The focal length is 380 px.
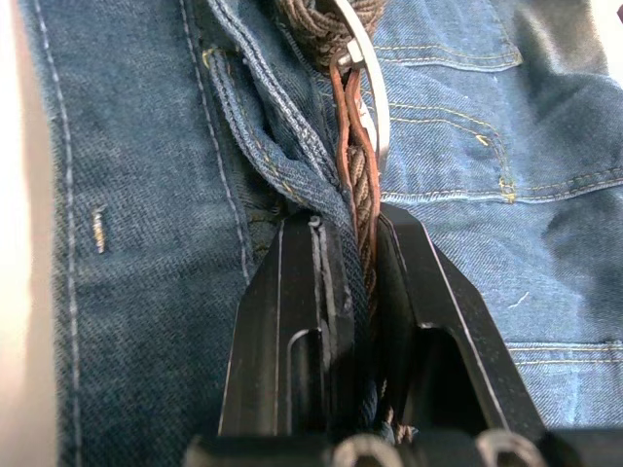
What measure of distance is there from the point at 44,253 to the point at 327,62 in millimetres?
82

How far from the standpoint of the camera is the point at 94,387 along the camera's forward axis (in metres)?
0.075

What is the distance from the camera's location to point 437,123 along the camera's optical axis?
14.0 cm

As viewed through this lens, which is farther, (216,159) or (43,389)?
(216,159)

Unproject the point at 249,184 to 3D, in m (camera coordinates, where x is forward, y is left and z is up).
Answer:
(0.096, 0.015, 0.011)

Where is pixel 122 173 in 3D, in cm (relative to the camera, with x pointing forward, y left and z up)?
(8.7, 4.3, 1.3)

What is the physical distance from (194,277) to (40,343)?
0.102 ft

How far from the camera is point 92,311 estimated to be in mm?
78

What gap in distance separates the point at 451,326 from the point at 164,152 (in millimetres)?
75

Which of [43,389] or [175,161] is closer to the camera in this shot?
[43,389]

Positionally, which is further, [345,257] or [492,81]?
[492,81]

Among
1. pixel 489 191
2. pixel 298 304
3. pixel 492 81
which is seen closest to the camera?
pixel 298 304

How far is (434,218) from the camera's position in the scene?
124 millimetres

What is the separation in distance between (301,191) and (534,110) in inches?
6.76

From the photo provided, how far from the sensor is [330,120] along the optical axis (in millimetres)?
100

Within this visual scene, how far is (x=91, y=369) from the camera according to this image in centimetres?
7.5

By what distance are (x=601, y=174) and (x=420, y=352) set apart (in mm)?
167

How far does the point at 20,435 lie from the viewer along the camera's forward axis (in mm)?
70

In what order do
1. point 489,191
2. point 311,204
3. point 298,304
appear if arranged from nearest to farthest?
point 298,304, point 311,204, point 489,191

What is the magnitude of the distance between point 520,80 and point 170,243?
8.14 inches

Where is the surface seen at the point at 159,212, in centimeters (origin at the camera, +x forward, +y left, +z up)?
(8.8, 3.4, 0.4)

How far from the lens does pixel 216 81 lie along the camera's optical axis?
0.323ft

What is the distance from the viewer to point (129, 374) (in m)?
0.077
